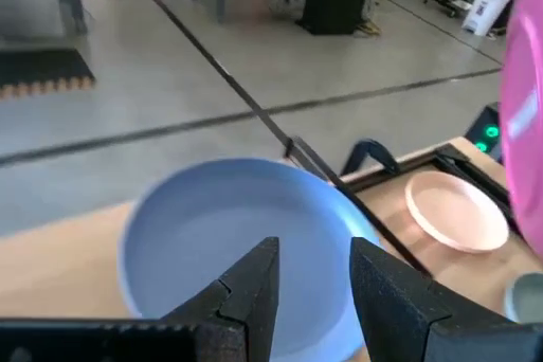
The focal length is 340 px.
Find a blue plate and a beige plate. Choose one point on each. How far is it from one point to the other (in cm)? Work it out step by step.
Blue plate: pixel (233, 201), depth ≈ 30.0 cm
Beige plate: pixel (456, 213), depth ≈ 63.4 cm
Difference across the image ≈ 36.2 cm
Depth difference = 63.4 - 30.0 = 33.4 cm
Total distance = sqrt(difference across the image^2 + depth difference^2) = sqrt(36.2^2 + 33.4^2) = 49.3 cm
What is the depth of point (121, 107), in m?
2.063
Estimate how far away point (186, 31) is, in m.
3.023
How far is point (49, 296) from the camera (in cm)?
23.2
